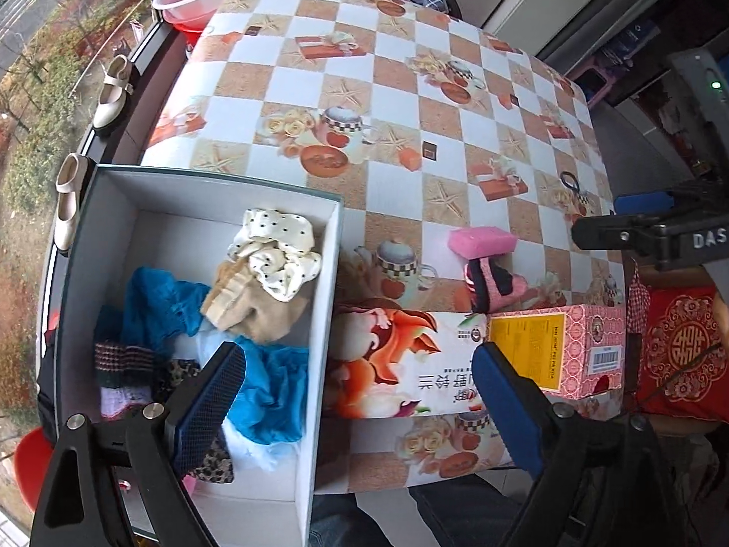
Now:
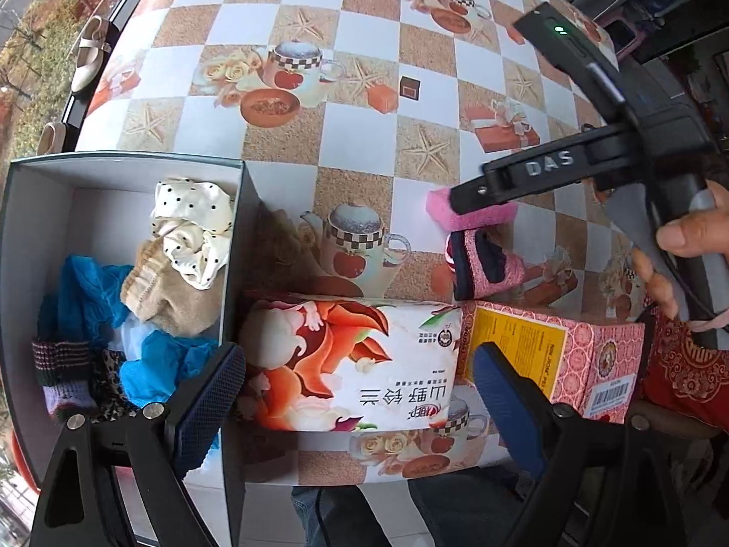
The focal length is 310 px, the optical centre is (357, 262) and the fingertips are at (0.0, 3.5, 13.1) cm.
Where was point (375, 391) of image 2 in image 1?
[429, 377]
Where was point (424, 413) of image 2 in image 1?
[465, 396]
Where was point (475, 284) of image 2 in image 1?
[490, 298]
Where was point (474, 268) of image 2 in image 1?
[489, 285]
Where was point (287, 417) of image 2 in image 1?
[361, 403]
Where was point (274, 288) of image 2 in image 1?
[344, 302]
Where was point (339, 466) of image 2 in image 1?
[385, 467]
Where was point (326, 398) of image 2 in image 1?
[393, 384]
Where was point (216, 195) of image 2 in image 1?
[304, 223]
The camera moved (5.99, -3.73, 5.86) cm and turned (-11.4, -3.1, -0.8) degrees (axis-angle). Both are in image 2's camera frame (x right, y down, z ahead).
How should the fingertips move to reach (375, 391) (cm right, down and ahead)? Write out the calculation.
Same point in image 1: (429, 377)
Lens distortion: small
Without the rotation = (429, 377) rotated by (11.4, 3.1, 0.8) degrees = (442, 313)
Parallax in y = 313 - 391 = -78 px
Pixels from centre = 313 - 262 = 51 px
Depth = (focal length × move down - pixels from centre × move ahead) / parallax = (310 × (-3.73) - 51 × 5.86) / (-78) = (-1156.3 - 298.86) / (-78) = -1455.16 / (-78) = 18.7 cm
Right of the camera ≈ 1.1 cm
Down from the camera ≈ 8.3 cm
Offset = (right, down, depth) - fingertips = (1.1, 8.3, 18.7) - (0.0, 3.5, 13.1) = (1.1, 4.8, 5.6) cm
Is that point where the fingertips would close? no
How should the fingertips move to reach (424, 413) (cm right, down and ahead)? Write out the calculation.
Same point in image 1: (465, 396)
Lens distortion: large, but it mostly cancels out here
Without the rotation = (465, 396) rotated by (11.4, 3.1, 0.8) degrees = (475, 331)
Parallax in y = 331 - 413 = -82 px
Pixels from centre = 331 - 262 = 69 px
Depth = (focal length × move down - pixels from centre × move ahead) / parallax = (310 × (-3.73) - 69 × 5.86) / (-82) = (-1156.3 - 404.34) / (-82) = -1560.64 / (-82) = 19.0 cm
Right of the camera ≈ 4.6 cm
Down from the camera ≈ 10.3 cm
Offset = (right, down, depth) - fingertips = (4.6, 10.3, 19.0) - (0.0, 3.5, 13.1) = (4.6, 6.8, 5.9) cm
Is that point where the fingertips would close? no
